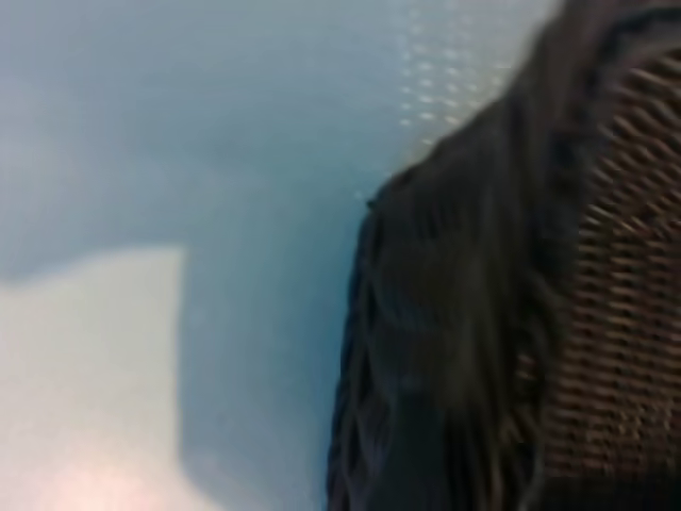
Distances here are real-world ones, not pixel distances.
straight-line distance pixel 315,154 to pixel 265,210: 2.3 centimetres
pixel 64,353 distance to camera: 14.4 centimetres
pixel 106,111 vs pixel 229,414 closest: pixel 106,111
real distance pixel 229,414 to pixel 64,353: 5.3 centimetres
